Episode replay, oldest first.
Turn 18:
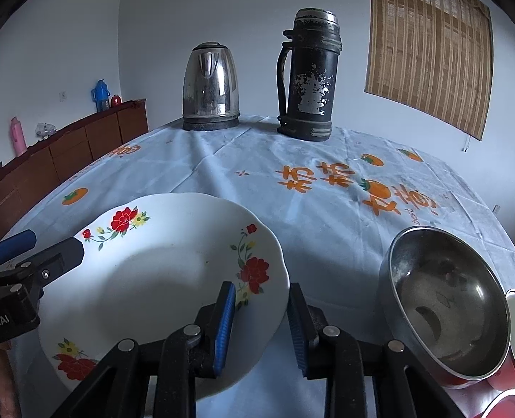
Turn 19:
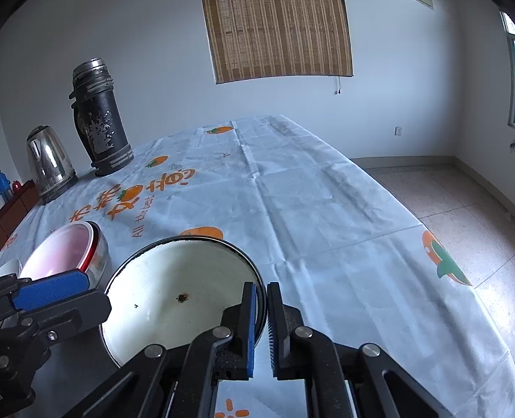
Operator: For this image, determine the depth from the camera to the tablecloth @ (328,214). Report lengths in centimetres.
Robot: About 23.7 cm.
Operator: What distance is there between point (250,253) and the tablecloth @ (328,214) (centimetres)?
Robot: About 9.9 cm.
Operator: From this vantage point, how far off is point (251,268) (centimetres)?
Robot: About 13.1 cm.
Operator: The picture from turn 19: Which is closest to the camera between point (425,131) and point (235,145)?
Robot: Point (235,145).
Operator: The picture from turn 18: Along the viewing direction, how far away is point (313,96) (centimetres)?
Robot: About 42.8 cm.
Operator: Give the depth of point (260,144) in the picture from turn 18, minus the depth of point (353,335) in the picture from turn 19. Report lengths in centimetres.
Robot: 31.3 cm.
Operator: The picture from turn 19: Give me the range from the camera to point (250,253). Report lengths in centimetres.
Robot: About 20.3 cm.
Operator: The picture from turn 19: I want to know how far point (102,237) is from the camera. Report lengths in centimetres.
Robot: About 15.7 cm.
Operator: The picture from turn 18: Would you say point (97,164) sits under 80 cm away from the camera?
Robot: Yes.
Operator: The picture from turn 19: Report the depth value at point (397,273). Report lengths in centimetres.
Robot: About 15.9 cm.
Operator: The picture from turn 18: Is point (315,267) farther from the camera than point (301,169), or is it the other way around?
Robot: Point (301,169).
